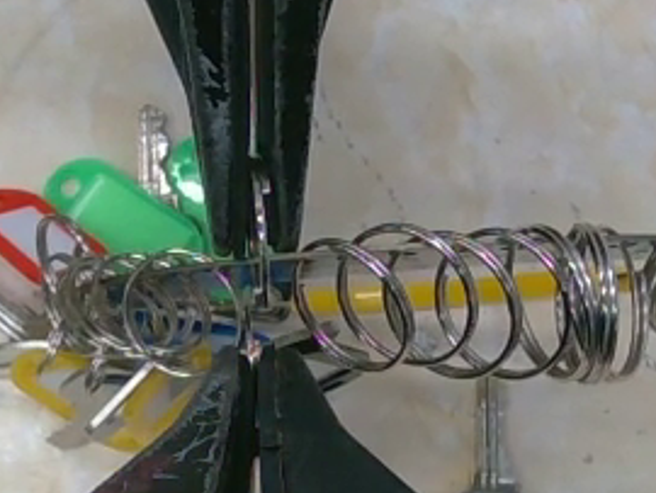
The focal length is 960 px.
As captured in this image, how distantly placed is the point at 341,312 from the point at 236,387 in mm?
28

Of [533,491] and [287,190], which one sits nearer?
[287,190]

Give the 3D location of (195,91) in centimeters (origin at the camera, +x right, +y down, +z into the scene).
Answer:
(-1.9, -2.2, 13.3)

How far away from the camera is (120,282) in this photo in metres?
0.168

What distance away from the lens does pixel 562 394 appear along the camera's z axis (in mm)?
266

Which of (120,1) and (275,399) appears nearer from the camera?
(275,399)

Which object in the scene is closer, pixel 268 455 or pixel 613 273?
pixel 268 455

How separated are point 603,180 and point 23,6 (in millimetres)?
177

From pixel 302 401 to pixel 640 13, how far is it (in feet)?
0.757

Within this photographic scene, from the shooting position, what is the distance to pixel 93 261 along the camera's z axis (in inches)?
6.86

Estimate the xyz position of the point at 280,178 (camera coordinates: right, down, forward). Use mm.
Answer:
(-7, -10, 141)

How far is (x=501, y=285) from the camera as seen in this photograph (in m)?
0.138

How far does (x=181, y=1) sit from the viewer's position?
12.6cm

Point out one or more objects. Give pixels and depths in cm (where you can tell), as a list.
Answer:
- red tag (10, 227): 25.1 cm
- green tag (108, 197): 25.6 cm
- keyring (484, 302)

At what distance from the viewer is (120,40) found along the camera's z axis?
27.1 centimetres

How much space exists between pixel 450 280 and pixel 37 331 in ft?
0.450

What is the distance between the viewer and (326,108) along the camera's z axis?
0.277 m

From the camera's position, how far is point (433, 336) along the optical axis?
0.151 m
